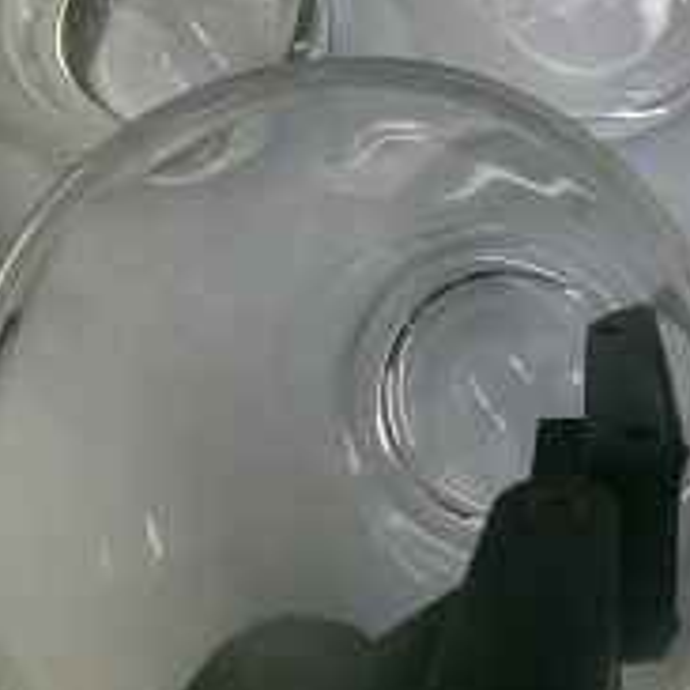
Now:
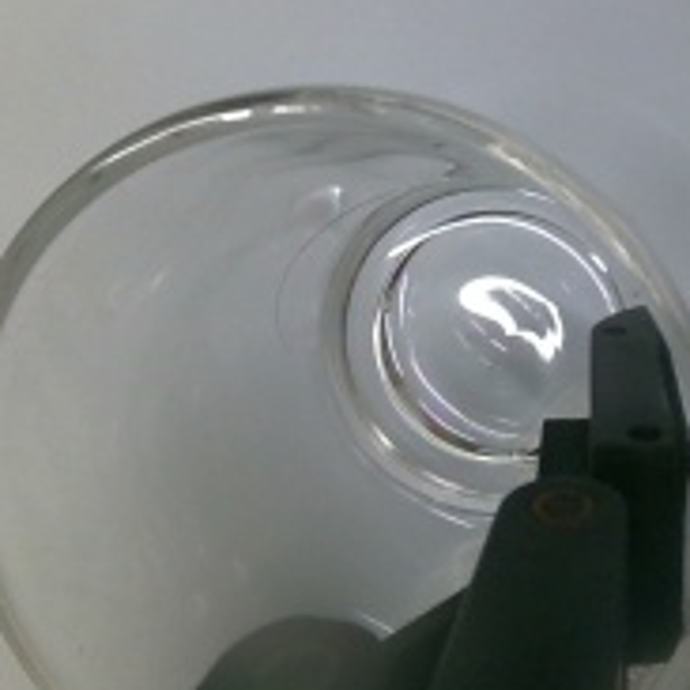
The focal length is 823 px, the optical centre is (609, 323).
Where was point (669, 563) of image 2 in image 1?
on the gripper
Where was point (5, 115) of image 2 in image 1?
hidden
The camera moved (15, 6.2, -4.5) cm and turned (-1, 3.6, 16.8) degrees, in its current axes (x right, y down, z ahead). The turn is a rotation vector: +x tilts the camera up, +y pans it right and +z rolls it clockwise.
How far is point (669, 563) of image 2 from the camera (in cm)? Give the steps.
In image 1: it moves with the camera, so can't triangulate
Depth ≈ 8.3 cm
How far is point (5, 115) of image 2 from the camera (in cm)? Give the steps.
In image 1: hidden, so can't triangulate
Depth ≈ 20.3 cm
